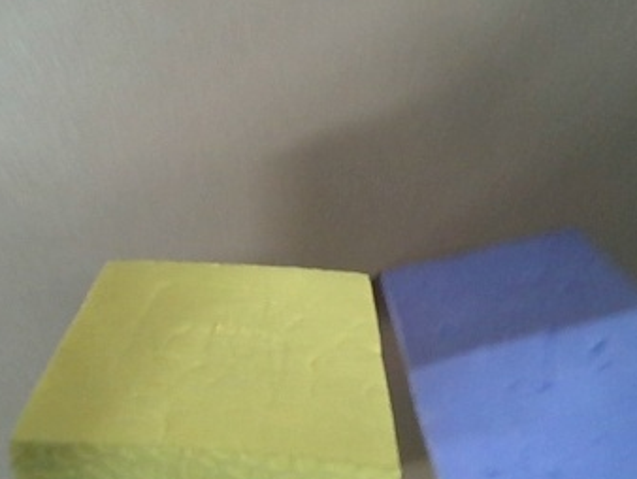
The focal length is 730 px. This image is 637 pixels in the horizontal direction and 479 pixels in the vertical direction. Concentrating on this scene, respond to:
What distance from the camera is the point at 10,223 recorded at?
233 mm

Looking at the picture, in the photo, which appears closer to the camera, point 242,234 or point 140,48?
point 140,48

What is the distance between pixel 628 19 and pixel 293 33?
0.317ft

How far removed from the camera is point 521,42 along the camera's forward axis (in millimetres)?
218

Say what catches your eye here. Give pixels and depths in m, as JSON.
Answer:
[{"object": "loose purple block", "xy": [532, 387], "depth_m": 0.190}]

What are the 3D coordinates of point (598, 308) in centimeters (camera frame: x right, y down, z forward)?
(7.0, 1.7, 19.0)

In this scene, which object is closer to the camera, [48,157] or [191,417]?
[191,417]

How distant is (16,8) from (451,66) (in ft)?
0.426

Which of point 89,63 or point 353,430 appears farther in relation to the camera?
point 89,63

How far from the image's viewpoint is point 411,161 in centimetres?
22.9

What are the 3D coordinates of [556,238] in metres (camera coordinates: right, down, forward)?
(0.074, 0.000, 0.234)

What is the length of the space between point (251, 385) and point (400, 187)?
4.91 inches

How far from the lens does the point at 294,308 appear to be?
0.142 meters

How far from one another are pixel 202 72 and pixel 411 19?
0.207ft

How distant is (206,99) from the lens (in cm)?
22.1

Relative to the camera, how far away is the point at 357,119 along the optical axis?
0.736 ft

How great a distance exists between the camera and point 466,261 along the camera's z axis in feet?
0.769

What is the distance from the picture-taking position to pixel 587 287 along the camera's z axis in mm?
201
